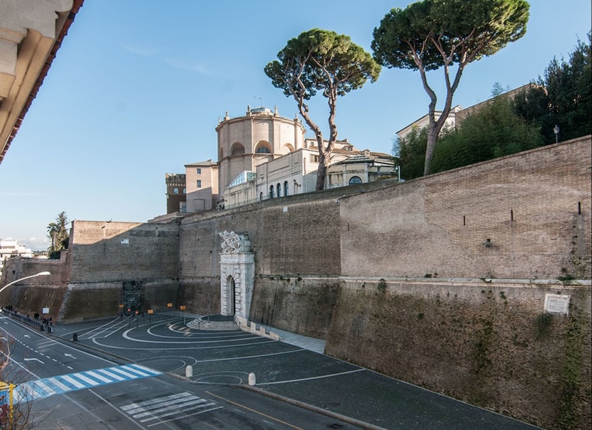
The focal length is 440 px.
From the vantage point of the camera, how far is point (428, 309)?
1625 centimetres

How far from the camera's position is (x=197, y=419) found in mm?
13938

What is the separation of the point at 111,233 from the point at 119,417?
27277 mm

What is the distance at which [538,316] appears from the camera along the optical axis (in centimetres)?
1270

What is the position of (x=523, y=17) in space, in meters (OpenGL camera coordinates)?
(10.62, 9.25, -20.75)

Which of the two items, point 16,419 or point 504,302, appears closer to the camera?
point 16,419

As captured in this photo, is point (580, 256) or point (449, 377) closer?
point (580, 256)

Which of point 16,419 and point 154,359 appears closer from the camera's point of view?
point 16,419

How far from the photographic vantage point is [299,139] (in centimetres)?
5128

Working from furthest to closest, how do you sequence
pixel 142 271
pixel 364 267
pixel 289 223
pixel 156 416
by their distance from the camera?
pixel 142 271, pixel 289 223, pixel 364 267, pixel 156 416

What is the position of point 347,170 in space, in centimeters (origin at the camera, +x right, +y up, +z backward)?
(398, 341, -3409)

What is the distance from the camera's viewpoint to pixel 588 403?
10945mm

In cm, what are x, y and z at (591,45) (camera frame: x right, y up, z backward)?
(1351, 774, -2027)

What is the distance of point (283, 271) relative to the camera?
92.1ft

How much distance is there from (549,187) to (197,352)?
1781 cm

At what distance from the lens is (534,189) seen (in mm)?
13219

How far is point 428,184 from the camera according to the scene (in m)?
16.9

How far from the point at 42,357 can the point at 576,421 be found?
24.4 meters

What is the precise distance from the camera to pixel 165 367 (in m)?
20.5

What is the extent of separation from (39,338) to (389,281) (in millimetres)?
24932

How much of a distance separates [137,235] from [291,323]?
20483 millimetres

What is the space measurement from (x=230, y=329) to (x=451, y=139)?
58.1 feet

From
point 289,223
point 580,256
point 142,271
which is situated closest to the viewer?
point 580,256
